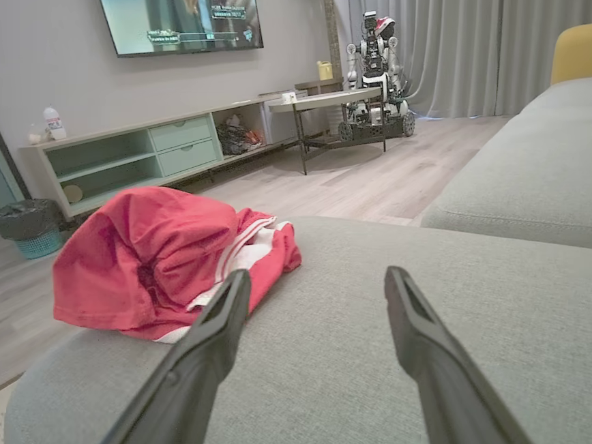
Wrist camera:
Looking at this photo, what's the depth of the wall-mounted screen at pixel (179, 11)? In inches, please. 93.7 inches
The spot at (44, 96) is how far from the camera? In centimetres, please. 192.6 centimetres
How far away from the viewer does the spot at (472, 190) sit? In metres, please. 0.619 metres
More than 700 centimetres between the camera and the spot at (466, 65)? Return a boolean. false
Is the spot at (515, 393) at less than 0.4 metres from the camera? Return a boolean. true
